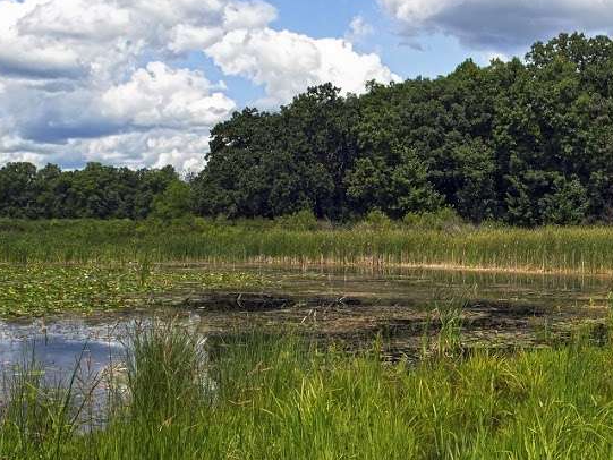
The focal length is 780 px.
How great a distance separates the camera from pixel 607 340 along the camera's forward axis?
7474 mm

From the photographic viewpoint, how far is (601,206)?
4378cm

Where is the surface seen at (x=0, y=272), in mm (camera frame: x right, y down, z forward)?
(-7280, 1006, 19439)

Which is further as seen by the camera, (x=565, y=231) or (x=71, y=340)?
(x=565, y=231)

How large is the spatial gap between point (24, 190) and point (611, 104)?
5835 centimetres

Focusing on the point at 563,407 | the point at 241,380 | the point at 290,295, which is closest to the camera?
the point at 563,407

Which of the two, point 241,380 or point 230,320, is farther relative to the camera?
point 230,320

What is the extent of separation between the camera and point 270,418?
16.3ft

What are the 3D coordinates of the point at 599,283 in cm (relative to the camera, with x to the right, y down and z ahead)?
(718, 132, 1867)

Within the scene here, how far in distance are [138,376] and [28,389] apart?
0.74m

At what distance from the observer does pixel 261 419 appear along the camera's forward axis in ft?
16.4

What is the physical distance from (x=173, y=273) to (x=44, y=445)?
648 inches

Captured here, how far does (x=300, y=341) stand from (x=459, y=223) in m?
29.7

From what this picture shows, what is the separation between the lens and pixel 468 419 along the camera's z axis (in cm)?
516

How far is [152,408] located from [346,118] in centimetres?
4636

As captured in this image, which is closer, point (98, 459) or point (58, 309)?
point (98, 459)

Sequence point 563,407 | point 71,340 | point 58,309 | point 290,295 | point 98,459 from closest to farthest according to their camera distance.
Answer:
point 98,459 → point 563,407 → point 71,340 → point 58,309 → point 290,295

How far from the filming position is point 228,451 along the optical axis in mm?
3915

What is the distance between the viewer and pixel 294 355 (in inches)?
236

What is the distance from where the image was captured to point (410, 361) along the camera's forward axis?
7.70 m

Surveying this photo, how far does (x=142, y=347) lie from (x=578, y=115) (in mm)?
41601

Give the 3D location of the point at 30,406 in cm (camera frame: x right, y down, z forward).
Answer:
(-160, 103, 474)

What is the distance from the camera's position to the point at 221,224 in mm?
40031
